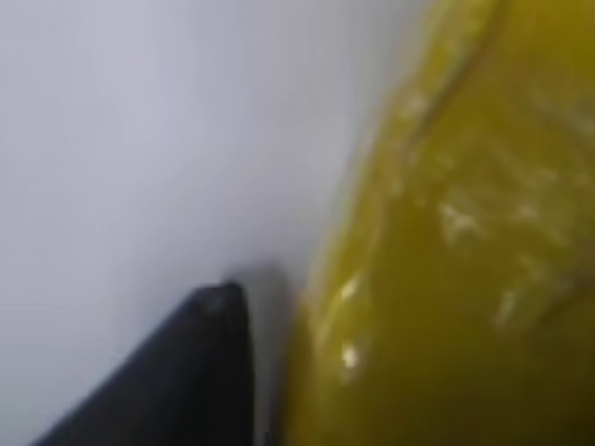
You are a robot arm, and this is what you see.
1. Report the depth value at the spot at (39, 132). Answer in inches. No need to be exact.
The camera is 6 inches from the spot at (39, 132).
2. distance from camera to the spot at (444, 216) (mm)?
Looks like 95 millimetres.
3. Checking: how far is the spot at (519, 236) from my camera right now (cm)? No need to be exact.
It's 9 centimetres away.
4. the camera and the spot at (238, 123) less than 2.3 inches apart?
nope
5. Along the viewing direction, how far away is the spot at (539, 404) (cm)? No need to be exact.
Maybe 10 centimetres.
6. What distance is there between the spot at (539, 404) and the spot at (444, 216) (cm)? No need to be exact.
My estimate is 2 centimetres.
